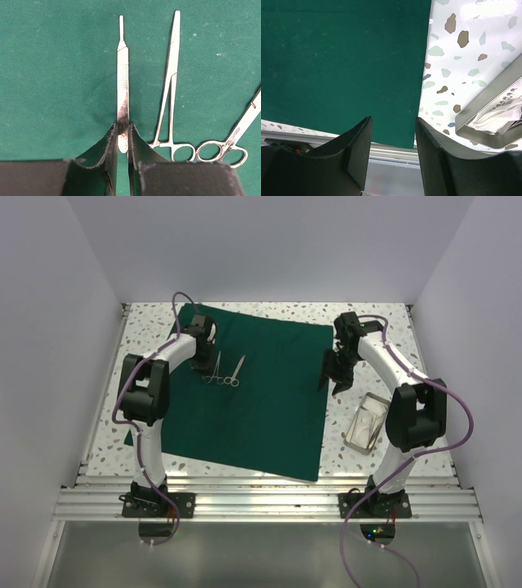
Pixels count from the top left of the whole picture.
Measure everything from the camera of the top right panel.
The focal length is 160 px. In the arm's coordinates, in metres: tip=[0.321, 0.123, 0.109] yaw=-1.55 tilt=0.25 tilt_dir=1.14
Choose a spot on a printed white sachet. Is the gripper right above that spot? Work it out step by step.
Printed white sachet: at (509, 98)
Spot straight below the gripper: (409, 64)
Offset right in the image ≈ 0.137 m
Offset up in the image ≈ -0.027 m
Image right, in the arm's axes = (cos(yaw), sin(yaw)) = (cos(-1.55), sin(-1.55)) = (0.021, -1.000)
Image up, in the arm's axes = (-sin(yaw), cos(yaw)) = (1.000, 0.021)
Move = offset right * image right + offset up * image up = 0.137 * (0.021, -1.000) + (-0.027) * (1.000, 0.021) = (-0.024, -0.138) m
Target = tip + move = (0.321, 0.123) + (-0.024, -0.138) = (0.297, -0.015) m
Length of the move = sqrt((-0.024)^2 + (-0.138)^2) = 0.140 m
Lined up (within 0.02 m)? 0.140 >= 0.02, so no
